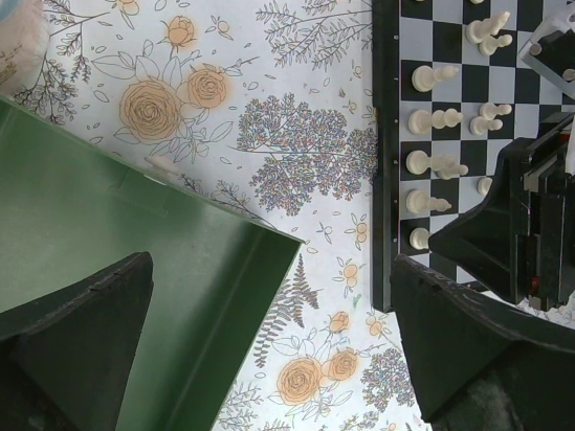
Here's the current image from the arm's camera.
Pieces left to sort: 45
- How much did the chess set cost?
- The photo doesn't show a price, so I can't tell what the chess set cost.
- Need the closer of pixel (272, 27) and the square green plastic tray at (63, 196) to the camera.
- The square green plastic tray at (63, 196).
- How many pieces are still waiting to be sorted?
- 45 pieces
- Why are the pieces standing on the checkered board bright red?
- The pieces on the board are actually cream or off-white, not bright red.
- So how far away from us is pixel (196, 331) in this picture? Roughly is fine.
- 29 cm.
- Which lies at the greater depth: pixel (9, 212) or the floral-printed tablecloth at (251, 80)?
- The floral-printed tablecloth at (251, 80).
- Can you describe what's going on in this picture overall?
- A camera looks down on a table covered in a white cloth printed with flowers and leafy sprigs. A green container takes up much of the left side, and a chessboard with pale pieces sits at the upper right. Dark gripper fingers reach in from the lower corners, and another black mechanical device hangs over the board on the right.
